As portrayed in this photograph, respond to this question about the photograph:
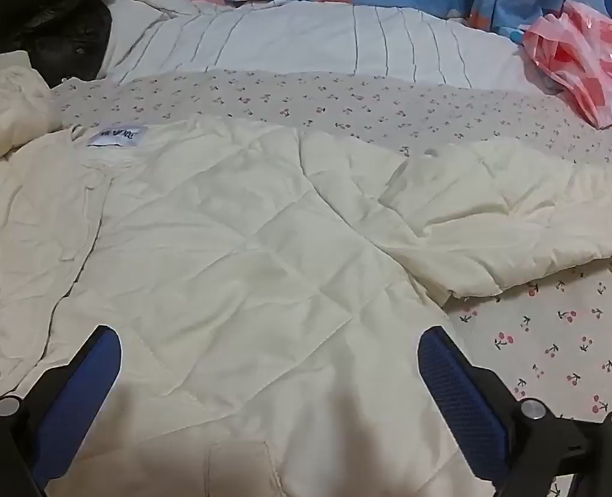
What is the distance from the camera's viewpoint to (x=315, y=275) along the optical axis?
230 mm

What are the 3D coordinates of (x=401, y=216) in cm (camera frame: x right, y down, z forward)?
(7.0, -2.3, 26.1)

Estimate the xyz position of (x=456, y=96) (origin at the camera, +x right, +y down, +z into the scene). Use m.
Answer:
(0.238, -0.230, 0.501)

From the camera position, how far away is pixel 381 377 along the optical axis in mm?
182

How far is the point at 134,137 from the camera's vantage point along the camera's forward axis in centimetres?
36.6

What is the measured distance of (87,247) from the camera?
236mm

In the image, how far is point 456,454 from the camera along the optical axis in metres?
0.150

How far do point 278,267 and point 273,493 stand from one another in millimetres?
138

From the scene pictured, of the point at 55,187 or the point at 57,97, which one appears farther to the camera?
the point at 57,97

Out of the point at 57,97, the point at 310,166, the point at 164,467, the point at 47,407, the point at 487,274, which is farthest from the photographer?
the point at 57,97

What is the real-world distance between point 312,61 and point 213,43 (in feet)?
0.629

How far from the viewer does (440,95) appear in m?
0.501

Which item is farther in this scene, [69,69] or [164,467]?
[69,69]

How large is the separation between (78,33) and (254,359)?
65.6cm

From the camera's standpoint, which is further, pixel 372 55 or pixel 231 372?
pixel 372 55

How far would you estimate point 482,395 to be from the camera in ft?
0.251

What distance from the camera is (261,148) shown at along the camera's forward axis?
0.342m

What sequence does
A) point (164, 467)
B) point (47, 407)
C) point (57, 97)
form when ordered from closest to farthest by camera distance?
point (47, 407) → point (164, 467) → point (57, 97)

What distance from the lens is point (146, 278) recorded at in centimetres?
22.2

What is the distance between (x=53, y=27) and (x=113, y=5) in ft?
0.514

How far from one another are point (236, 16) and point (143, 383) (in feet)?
2.393

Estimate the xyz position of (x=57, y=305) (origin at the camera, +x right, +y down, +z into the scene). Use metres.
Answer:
(-0.159, 0.040, 0.197)

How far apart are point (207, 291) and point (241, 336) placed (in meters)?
0.039
